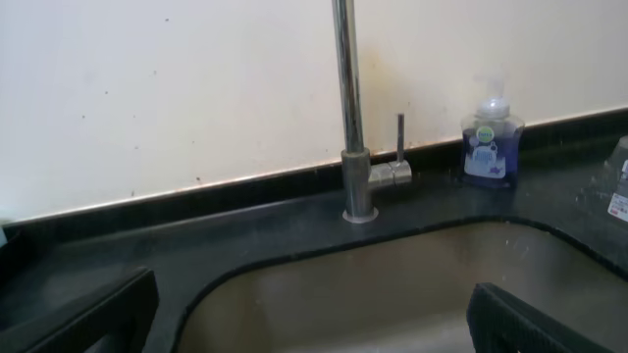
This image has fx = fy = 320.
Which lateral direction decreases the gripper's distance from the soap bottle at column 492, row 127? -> Right
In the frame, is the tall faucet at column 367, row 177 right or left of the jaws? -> Right
